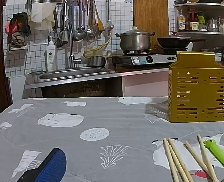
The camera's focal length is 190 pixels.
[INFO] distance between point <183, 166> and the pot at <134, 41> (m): 1.30
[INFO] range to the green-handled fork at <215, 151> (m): 0.28
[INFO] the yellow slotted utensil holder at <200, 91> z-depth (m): 0.41
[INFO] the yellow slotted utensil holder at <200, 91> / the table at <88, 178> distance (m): 0.31
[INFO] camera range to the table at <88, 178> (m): 0.26
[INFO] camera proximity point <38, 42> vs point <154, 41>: point <38, 42>
